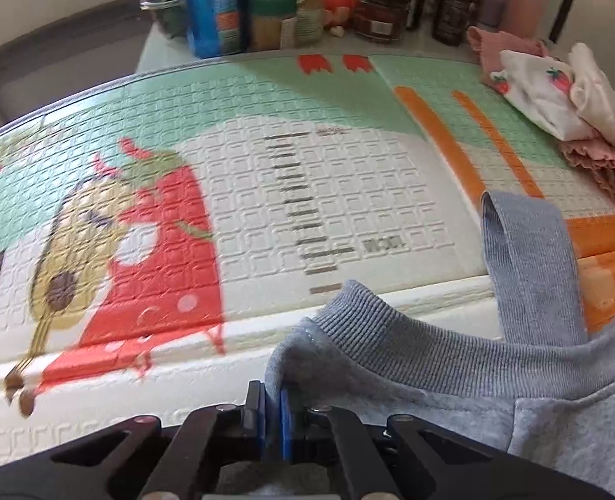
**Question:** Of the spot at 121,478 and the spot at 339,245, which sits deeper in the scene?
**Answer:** Looking at the spot at 121,478 and the spot at 339,245, the one further back is the spot at 339,245.

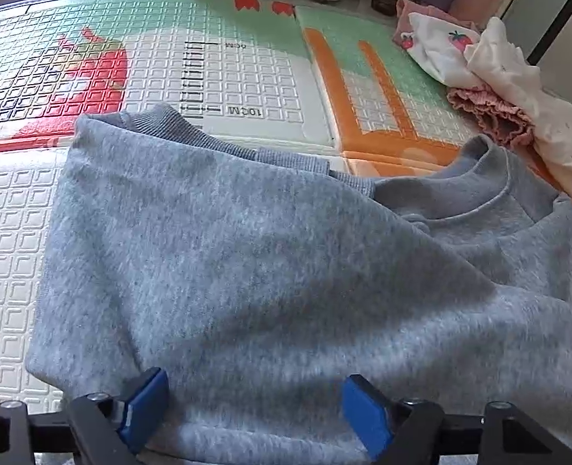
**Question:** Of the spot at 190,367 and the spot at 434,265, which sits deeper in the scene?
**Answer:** Looking at the spot at 190,367 and the spot at 434,265, the one further back is the spot at 434,265.

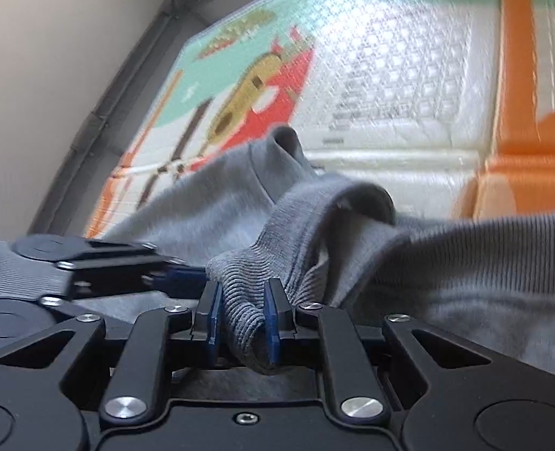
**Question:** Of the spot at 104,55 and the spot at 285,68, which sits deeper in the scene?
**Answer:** Looking at the spot at 104,55 and the spot at 285,68, the one further back is the spot at 104,55.

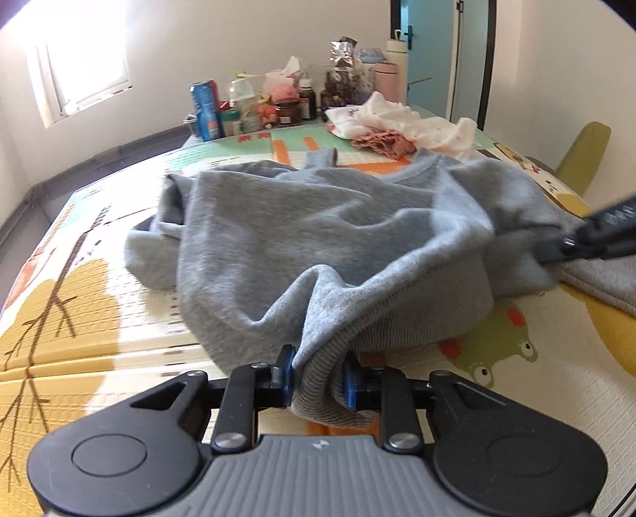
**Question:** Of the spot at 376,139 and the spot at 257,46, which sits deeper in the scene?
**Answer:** Looking at the spot at 376,139 and the spot at 257,46, the one further back is the spot at 257,46.

